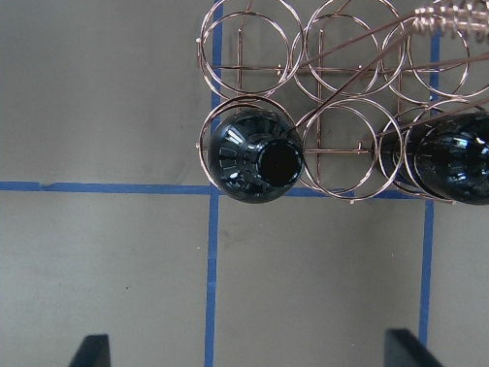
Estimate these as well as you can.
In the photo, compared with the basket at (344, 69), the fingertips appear lower.
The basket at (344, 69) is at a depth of 19.1 inches.
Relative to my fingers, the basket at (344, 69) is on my right.
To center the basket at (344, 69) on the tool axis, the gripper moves 5.2 inches to the right and 5.6 inches up.
